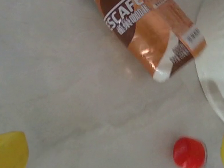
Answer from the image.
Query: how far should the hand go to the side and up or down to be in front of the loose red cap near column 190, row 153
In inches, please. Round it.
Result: 2 to the right / 4 down
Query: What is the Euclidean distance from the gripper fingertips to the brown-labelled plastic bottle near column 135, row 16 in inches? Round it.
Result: 4
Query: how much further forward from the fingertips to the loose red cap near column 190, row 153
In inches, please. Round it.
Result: 3
